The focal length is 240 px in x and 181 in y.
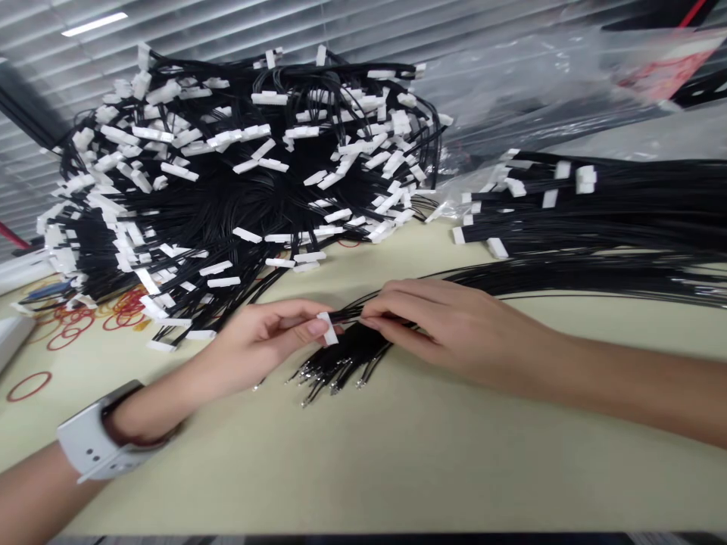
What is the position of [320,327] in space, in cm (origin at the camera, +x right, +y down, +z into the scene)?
(-3.2, 5.2, 16.8)

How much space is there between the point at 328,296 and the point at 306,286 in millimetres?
31

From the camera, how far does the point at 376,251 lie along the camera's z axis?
0.30m

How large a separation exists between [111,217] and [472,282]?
337 millimetres

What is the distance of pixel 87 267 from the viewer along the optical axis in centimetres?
25.9

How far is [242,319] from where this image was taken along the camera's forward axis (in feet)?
0.48

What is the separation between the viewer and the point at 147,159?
0.20 m

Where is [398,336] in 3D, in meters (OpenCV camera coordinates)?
(0.020, 0.056, 0.167)

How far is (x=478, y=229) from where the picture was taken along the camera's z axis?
0.30 metres

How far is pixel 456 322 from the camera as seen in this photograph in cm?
13.5

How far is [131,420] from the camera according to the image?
4.23 inches

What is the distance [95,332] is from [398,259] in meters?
0.38

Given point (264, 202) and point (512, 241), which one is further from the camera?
point (512, 241)

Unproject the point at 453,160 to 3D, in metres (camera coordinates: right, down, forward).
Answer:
(0.120, -0.209, 0.380)

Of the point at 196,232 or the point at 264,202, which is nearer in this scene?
the point at 196,232

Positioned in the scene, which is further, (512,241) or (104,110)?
(512,241)

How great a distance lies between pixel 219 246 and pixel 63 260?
0.805 feet

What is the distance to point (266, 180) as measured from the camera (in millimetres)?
256

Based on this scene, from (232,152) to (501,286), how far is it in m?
0.31

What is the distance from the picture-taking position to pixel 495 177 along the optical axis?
32.7cm

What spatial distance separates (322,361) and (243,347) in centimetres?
7.0
